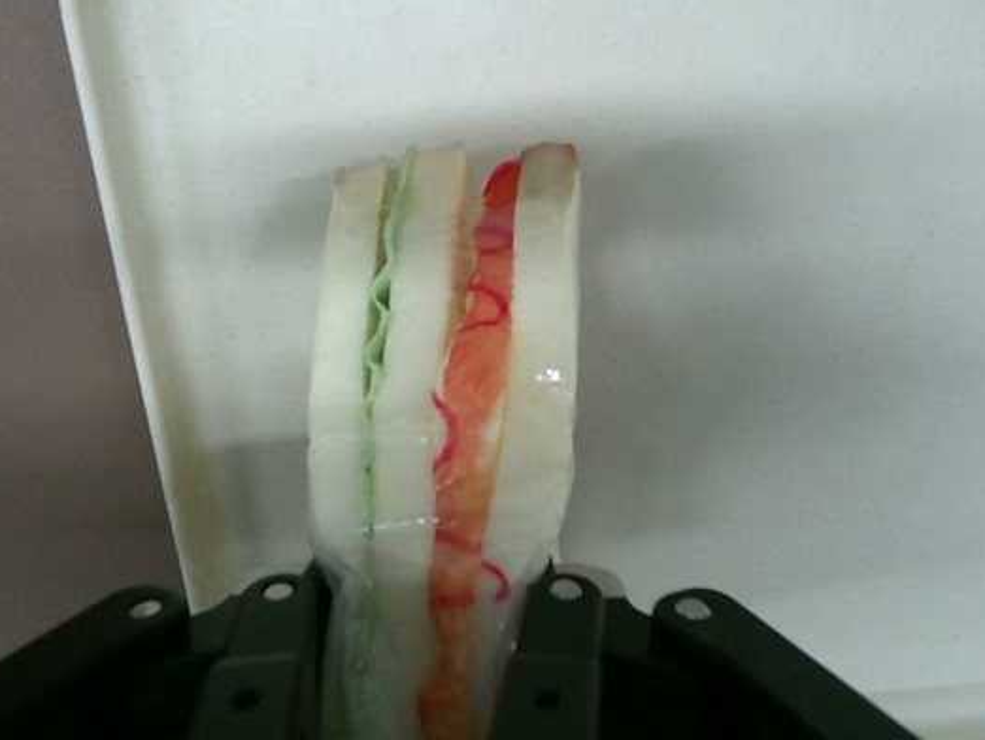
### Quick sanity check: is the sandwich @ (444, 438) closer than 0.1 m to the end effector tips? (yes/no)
Yes

